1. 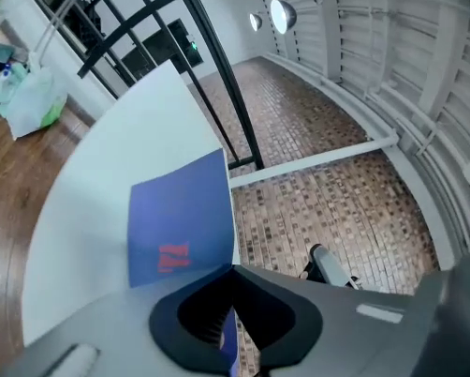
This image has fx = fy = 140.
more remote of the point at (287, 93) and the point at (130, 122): The point at (287, 93)
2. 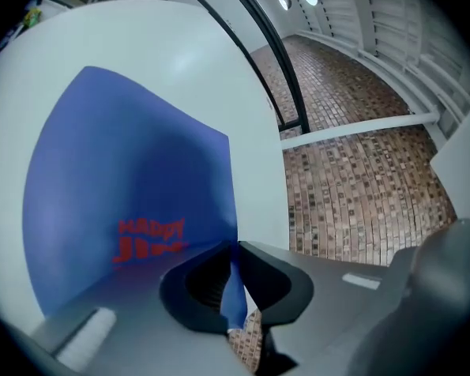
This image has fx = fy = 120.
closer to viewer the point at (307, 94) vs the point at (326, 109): The point at (326, 109)
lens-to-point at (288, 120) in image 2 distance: 1.28 m
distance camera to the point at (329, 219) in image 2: 0.79 m
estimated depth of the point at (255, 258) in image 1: 1.13 m
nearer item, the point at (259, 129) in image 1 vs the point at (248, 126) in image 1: The point at (248, 126) in image 1
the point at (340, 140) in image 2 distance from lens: 0.88 m
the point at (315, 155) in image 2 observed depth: 1.00 m
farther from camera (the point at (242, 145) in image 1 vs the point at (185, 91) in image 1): The point at (242, 145) in image 1
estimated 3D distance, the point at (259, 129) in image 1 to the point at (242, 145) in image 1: 0.40 m
